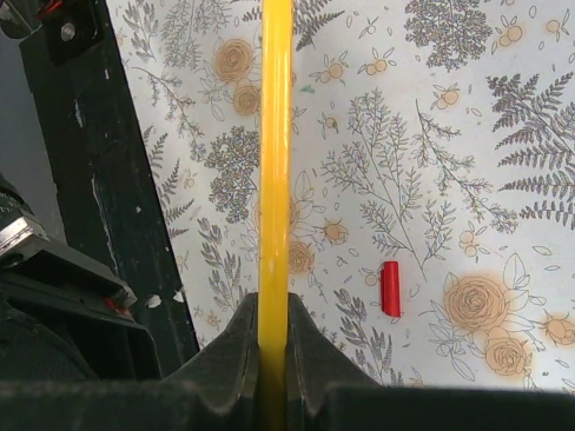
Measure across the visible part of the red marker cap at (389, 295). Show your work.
Real size ≈ 4.1 cm
Edge pixels: (388, 261), (391, 315)
Size in the image = sqrt((391 - 388)^2 + (315 - 261)^2) = 54 px
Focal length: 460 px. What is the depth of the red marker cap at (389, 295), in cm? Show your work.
Depth = focal length * real size / size in the image = 460 * 4.1 / 54 = 34.9 cm
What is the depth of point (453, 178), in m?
0.341
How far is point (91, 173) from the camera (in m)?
0.475
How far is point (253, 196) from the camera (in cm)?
40.2
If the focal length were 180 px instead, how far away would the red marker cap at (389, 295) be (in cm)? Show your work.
Depth = focal length * real size / size in the image = 180 * 4.1 / 54 = 13.7 cm
